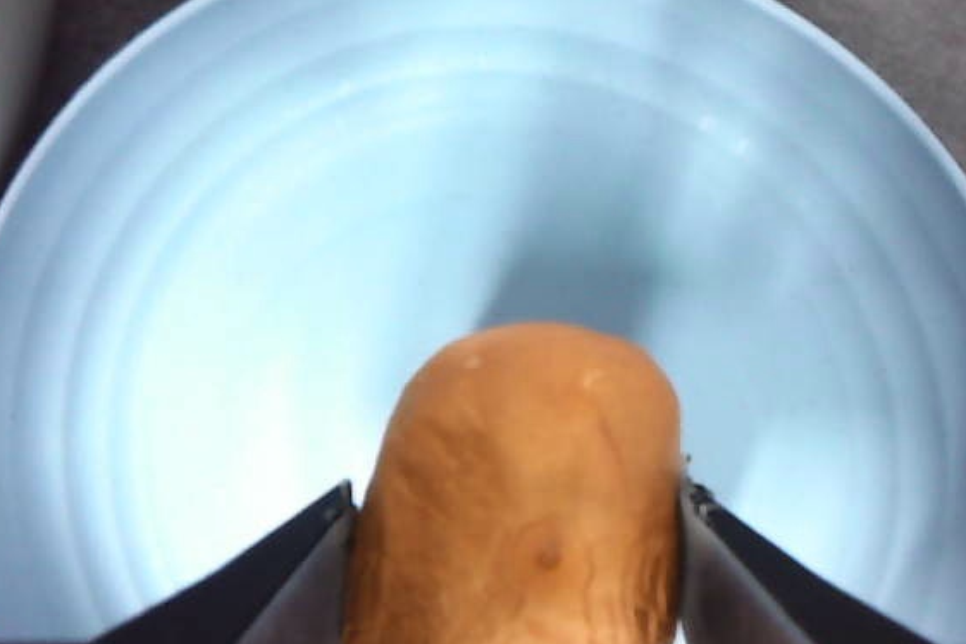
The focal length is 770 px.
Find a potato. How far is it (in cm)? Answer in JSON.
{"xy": [513, 565], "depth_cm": 10.6}
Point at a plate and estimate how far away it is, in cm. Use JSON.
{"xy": [376, 152], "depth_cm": 15.2}
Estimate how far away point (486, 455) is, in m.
0.111
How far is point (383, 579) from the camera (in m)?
0.112
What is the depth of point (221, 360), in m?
0.165
